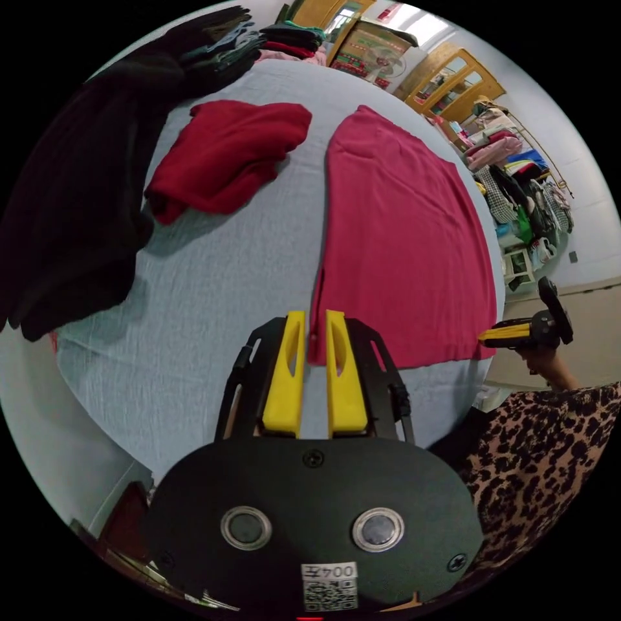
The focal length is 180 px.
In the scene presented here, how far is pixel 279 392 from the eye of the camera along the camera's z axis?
0.071m

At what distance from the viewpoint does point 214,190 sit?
5.02 inches

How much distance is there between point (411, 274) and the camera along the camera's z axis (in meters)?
0.228

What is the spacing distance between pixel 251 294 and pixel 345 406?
0.134 meters

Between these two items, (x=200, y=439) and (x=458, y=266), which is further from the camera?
(x=458, y=266)

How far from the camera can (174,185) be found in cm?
10.0

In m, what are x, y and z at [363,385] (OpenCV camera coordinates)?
(0.022, 0.030, 0.074)

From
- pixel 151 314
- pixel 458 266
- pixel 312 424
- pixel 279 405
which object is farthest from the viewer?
pixel 458 266

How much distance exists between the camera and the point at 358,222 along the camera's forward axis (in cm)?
20.7

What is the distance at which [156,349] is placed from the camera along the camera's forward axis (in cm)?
13.3

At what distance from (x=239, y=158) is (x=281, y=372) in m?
0.182

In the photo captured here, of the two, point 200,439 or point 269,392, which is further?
point 200,439

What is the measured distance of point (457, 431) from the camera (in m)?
0.264

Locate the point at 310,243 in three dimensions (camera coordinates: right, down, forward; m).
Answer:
(-0.003, -0.077, 0.187)

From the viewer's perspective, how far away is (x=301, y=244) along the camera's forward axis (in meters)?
0.184

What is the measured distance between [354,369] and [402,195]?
0.298 metres

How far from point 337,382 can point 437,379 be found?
25.6cm

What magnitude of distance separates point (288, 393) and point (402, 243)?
24.5cm

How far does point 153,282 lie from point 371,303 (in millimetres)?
233

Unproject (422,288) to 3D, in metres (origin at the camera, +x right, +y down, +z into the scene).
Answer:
(0.157, -0.039, 0.233)

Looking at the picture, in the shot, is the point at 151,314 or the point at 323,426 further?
the point at 323,426

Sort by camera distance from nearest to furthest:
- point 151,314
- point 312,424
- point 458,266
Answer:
point 151,314 < point 312,424 < point 458,266

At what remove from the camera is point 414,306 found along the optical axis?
0.225m
